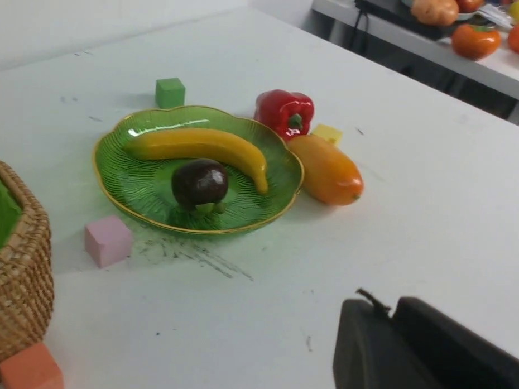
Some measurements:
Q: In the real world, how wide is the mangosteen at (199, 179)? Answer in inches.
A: around 2.4 inches
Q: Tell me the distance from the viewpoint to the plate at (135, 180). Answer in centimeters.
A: around 60.3 centimeters
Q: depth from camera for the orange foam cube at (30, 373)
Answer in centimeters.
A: around 37.0 centimeters
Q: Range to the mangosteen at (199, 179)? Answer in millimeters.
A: around 533 millimeters
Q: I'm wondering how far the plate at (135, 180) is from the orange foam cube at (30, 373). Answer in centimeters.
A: around 28.4 centimeters
